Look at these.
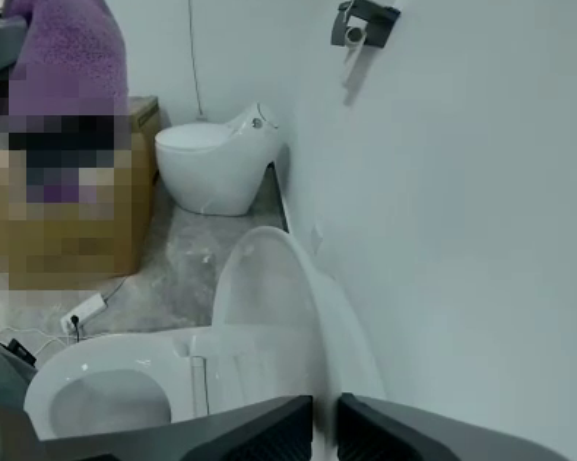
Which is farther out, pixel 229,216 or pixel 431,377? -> pixel 229,216
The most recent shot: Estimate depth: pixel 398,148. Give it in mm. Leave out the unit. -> 421
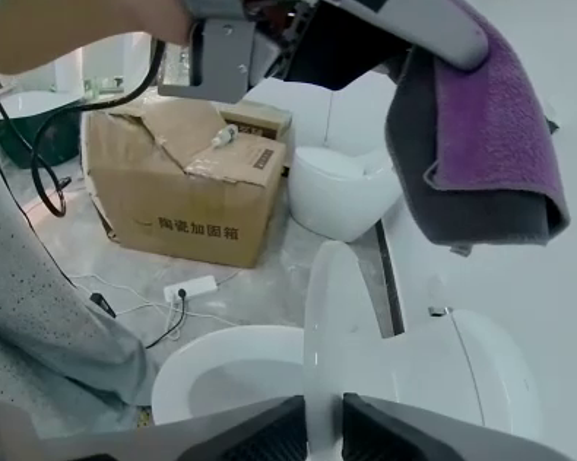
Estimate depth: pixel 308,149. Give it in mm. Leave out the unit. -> 1325
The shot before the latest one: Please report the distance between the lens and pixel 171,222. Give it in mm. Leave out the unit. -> 1262
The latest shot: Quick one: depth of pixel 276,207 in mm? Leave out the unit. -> 1538
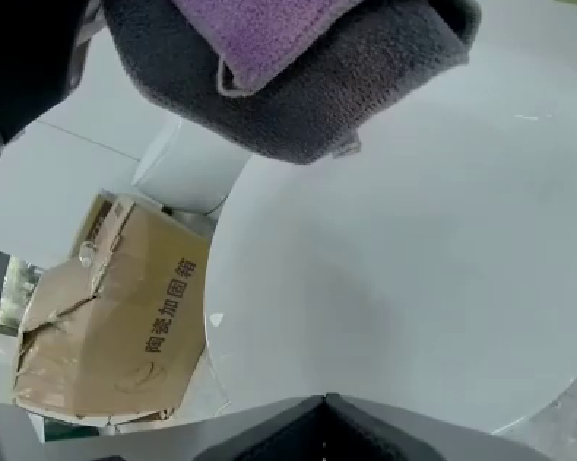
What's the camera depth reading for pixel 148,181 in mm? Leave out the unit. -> 989
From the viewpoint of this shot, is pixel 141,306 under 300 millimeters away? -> No
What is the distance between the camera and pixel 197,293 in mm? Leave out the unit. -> 736
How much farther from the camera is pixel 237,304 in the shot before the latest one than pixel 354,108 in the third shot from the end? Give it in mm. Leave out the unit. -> 298
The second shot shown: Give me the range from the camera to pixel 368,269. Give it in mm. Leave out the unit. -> 1281
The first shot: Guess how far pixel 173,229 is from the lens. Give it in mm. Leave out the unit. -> 1221
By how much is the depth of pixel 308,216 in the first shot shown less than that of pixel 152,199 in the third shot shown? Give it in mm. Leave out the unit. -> 160
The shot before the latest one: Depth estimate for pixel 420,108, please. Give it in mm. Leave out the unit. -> 113
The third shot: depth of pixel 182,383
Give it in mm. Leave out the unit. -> 696
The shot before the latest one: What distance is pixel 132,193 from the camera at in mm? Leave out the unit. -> 826
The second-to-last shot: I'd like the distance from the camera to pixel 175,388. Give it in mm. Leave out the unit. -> 320
